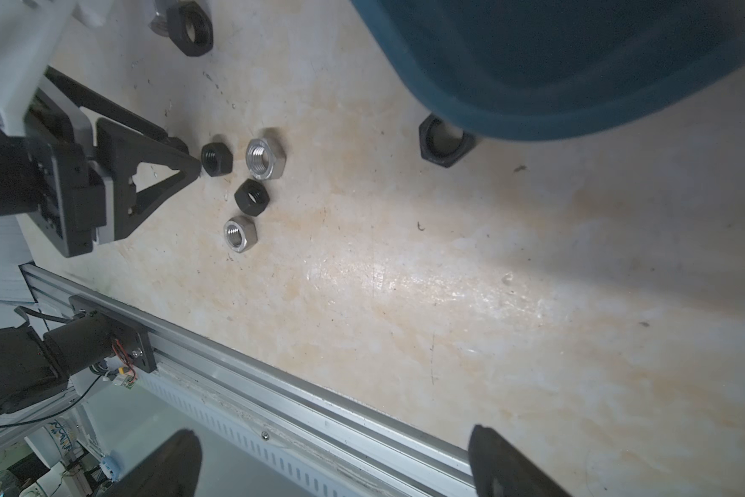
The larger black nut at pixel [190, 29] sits 18.0 centimeters from the camera.
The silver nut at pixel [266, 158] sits 19.6 centimeters from the camera.
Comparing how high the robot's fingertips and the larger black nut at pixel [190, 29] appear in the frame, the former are lower.
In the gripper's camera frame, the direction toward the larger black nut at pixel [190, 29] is up.
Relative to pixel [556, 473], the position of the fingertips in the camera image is higher.
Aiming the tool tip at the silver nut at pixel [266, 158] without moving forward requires 4.9 centimeters to the left and 6.5 centimeters up.
